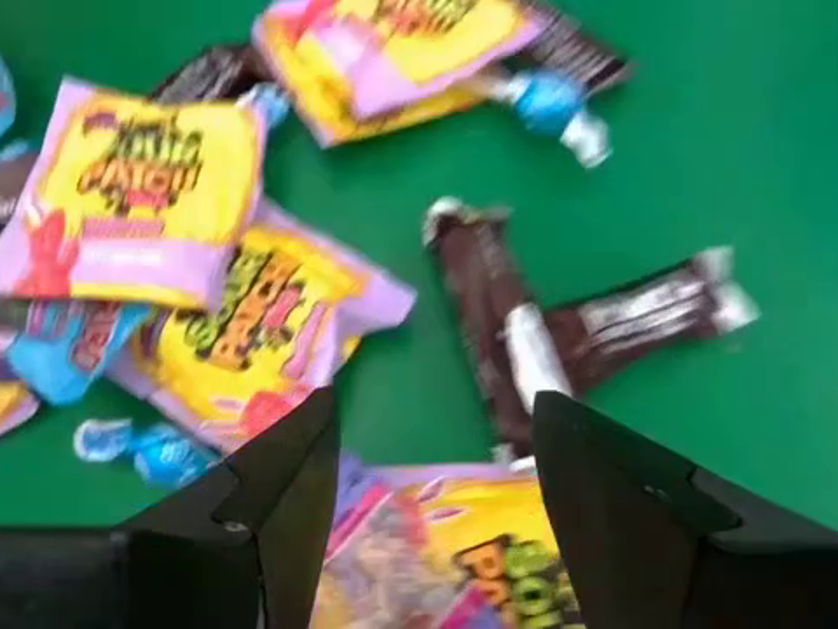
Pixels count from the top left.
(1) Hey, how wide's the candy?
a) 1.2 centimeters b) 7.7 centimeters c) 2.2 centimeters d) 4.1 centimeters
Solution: b) 7.7 centimeters
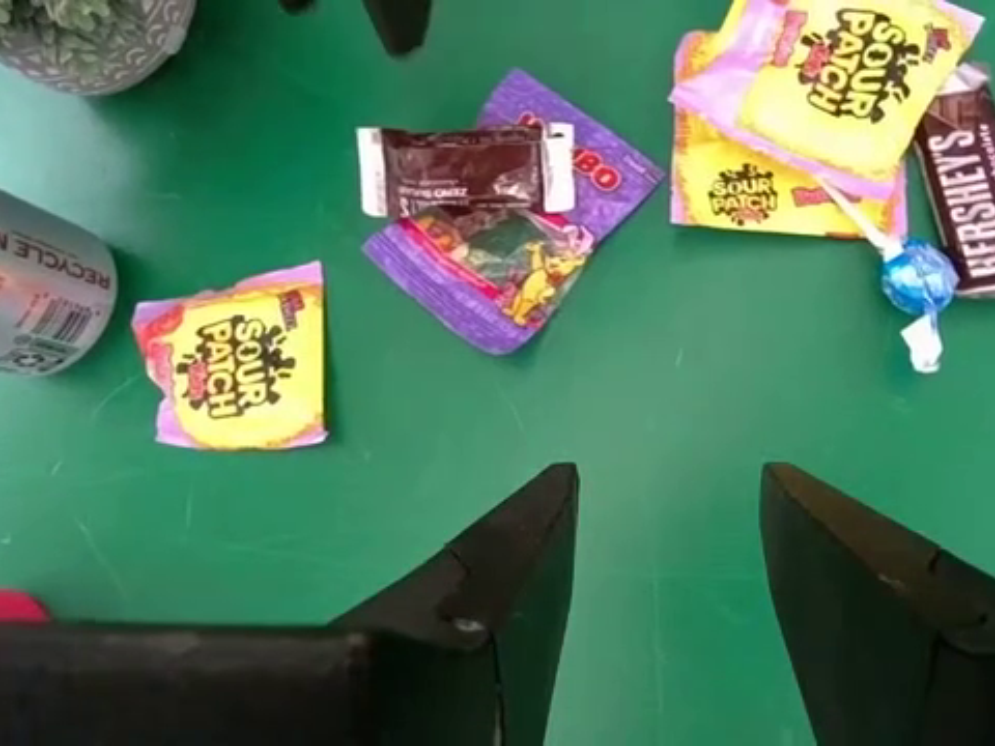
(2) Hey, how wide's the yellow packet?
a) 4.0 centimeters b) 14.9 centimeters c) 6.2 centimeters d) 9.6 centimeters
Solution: c) 6.2 centimeters
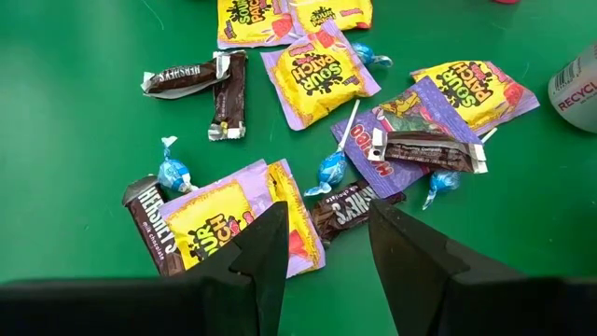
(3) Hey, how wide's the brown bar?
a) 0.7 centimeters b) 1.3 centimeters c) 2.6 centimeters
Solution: c) 2.6 centimeters
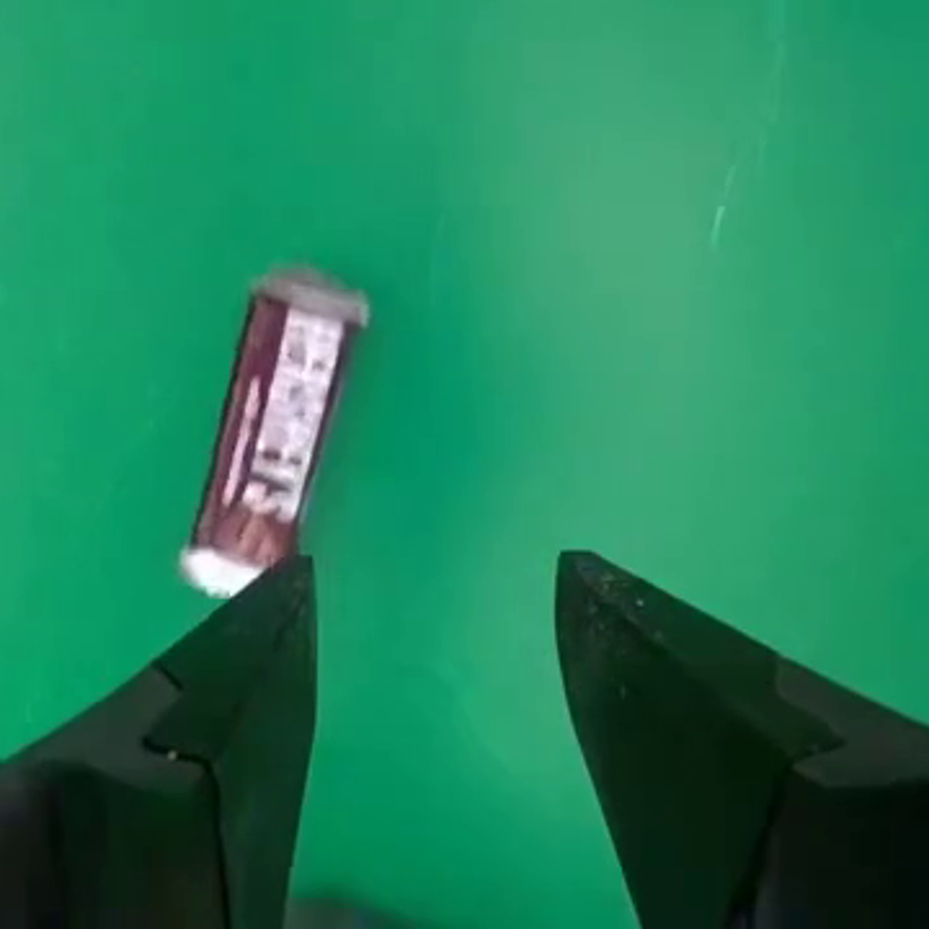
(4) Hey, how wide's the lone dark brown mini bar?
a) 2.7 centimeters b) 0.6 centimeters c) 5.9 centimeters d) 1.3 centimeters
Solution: a) 2.7 centimeters
